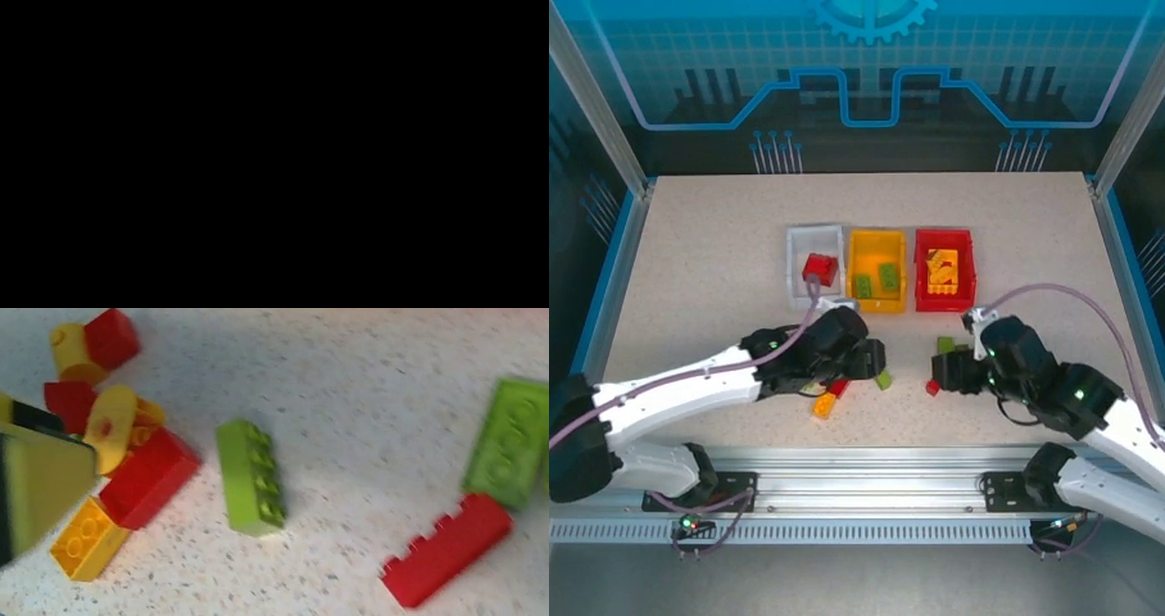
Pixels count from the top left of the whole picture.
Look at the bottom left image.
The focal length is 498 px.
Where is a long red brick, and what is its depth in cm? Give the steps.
Position in the image: (445, 547)
Edge pixels: (392, 593), (498, 505)
Size in the image = √((498 − 392)² + (593 − 505)²) = 138 px
Actual size ≈ 6.3 cm
Depth = focal length × actual size / size in the image = 498 × 6.3 / 138 = 22.7 cm
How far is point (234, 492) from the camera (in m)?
0.279
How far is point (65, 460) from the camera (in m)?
0.149
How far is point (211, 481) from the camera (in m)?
0.324
